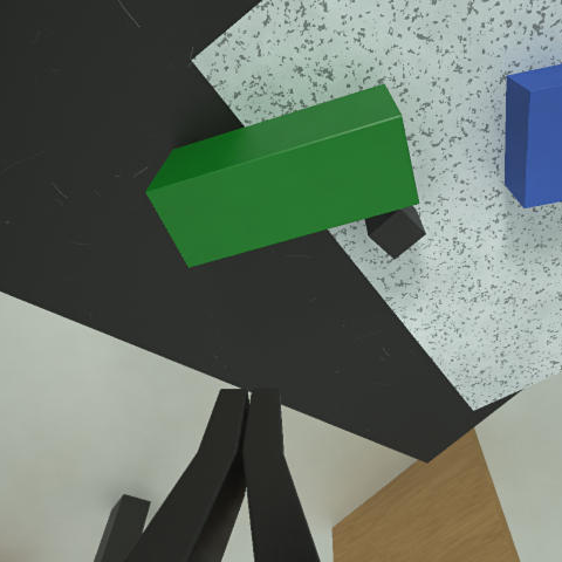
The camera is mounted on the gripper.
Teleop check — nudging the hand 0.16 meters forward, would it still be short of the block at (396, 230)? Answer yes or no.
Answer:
Yes
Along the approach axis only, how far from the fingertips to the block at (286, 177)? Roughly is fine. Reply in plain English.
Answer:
Something like 0.17 meters.
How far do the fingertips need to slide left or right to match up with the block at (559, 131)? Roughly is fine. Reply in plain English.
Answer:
Maybe 0.17 meters to the right.
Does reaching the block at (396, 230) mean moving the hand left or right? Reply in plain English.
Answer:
Should be right.
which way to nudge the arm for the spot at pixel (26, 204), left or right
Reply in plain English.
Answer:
left
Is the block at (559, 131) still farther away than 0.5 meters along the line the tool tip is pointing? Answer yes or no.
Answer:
No
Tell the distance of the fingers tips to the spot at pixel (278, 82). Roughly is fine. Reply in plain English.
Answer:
The spot at pixel (278, 82) is 0.24 meters away.
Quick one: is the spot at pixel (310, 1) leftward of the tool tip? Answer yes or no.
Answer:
No
